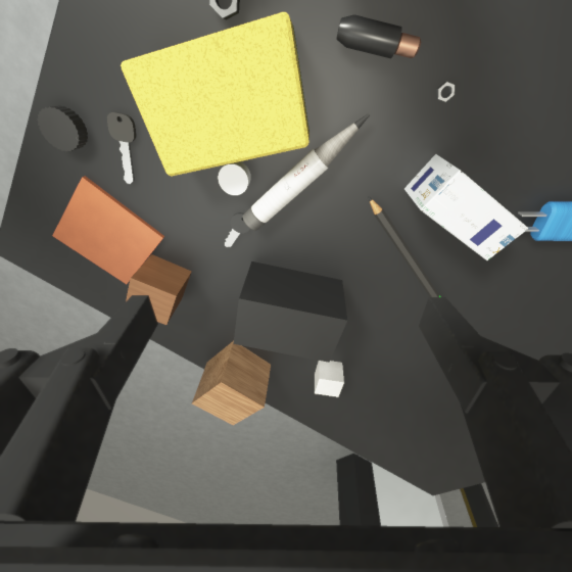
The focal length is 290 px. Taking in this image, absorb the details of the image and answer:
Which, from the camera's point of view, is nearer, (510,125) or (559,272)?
(510,125)

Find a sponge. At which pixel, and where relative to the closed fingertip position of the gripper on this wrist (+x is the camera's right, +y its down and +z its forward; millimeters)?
[223,96], offset (-38, -122, 84)

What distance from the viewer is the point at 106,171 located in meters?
0.25

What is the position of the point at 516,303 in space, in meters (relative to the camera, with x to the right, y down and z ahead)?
(0.229, 0.018, 0.292)

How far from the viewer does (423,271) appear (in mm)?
273

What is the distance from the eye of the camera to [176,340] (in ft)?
1.20

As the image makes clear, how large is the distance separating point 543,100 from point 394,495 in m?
1.39

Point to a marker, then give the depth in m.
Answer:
(298, 178), 0.220 m

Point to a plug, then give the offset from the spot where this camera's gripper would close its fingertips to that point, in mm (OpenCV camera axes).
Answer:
(376, 37), offset (52, -154, 80)

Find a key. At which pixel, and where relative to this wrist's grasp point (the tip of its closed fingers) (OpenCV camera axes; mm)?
[236,229], offset (-46, -59, 174)

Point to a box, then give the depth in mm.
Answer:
[464,207], 195 mm

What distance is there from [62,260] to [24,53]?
3.981 feet

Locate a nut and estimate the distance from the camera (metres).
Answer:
(449, 93), 0.195 metres

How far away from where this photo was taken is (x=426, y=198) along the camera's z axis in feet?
0.65

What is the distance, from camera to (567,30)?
175 mm

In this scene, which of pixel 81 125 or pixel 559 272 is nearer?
pixel 81 125

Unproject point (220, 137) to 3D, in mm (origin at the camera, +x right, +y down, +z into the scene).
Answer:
(-43, -96, 189)

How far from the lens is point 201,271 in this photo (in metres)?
0.30

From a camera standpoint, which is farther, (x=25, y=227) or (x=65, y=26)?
(x=25, y=227)

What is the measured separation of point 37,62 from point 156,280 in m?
1.28

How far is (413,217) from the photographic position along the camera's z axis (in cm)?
24.9

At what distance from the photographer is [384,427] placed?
44.1cm

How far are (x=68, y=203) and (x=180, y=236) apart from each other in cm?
9.9
